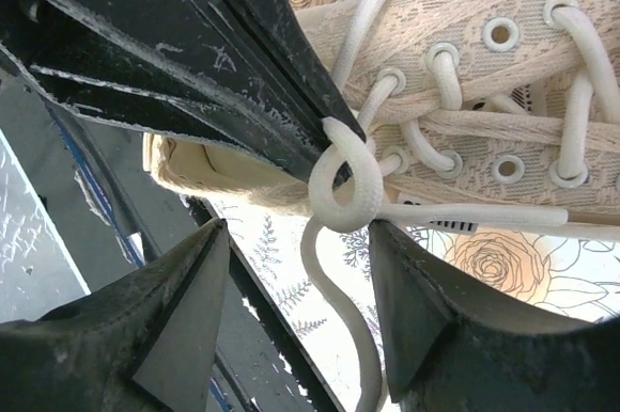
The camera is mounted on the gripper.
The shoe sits 12.0cm from the camera.
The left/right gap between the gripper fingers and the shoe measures 6.3cm right.
